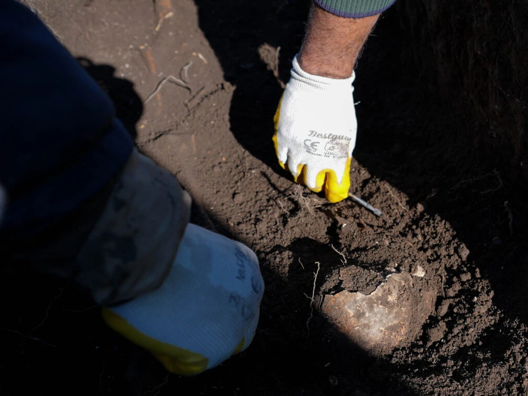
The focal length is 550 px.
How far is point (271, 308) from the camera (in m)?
0.592
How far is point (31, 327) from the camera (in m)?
0.514
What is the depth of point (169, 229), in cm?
42.0
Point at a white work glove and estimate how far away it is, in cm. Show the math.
Location: (197, 305)
Edge pixels: (145, 347), (254, 255)
Apparent size = √((254 - 145)² + (347 - 255)²) = 143 px
Real size ≈ 12.4 cm
Distance from the camera = focal length · real size / apparent size = 550 · 12.4 / 143 = 47.7 cm
